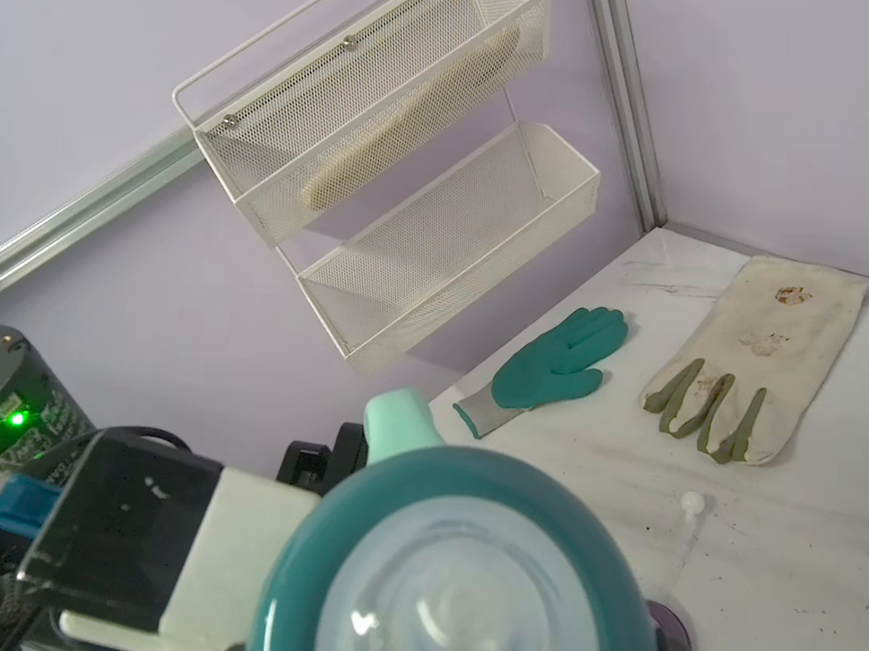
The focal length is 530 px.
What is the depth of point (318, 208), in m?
0.48
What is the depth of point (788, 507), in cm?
43.3
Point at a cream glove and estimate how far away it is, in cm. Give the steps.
Location: (738, 384)
Edge pixels: (705, 319), (819, 386)
Apparent span = √((819 - 705)² + (386 - 319)²) = 132 px
Physical span ≈ 13.1 cm
Depth = focal length × physical span / apparent span = 530 × 13.1 / 132 = 52.6 cm
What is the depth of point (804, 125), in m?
0.53
